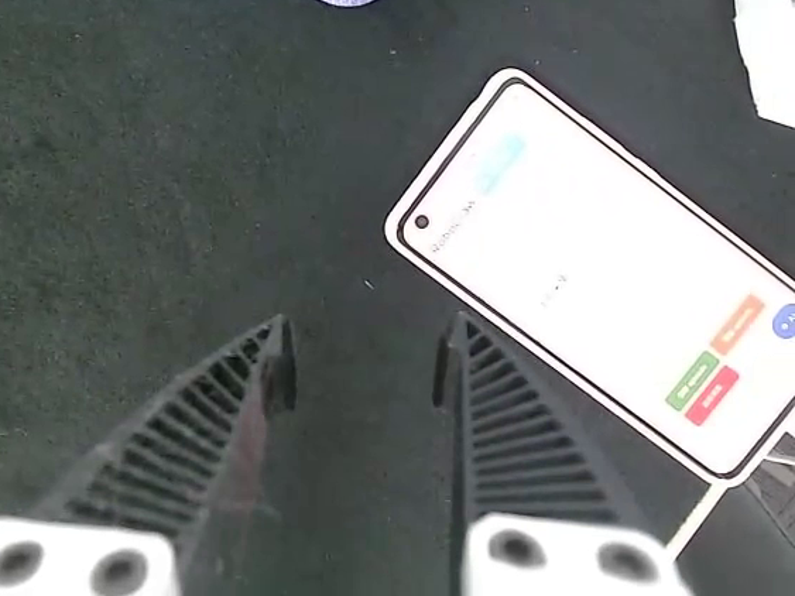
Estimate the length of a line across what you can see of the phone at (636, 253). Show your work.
Actual size ≈ 7.9 cm
Edge pixels: (553, 366), (682, 193)
Apparent size = √((682 − 553)² + (366 − 193)²) = 216 px
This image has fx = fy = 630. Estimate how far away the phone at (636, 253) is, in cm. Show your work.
Depth = focal length × actual size ÷ apparent size = 630 × 7.9 ÷ 216 = 23.0 cm
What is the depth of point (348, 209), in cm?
23.5
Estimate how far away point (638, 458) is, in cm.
24.1
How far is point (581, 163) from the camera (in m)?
0.234
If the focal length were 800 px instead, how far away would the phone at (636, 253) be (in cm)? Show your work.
Depth = focal length × actual size ÷ apparent size = 800 × 7.9 ÷ 216 = 29.3 cm
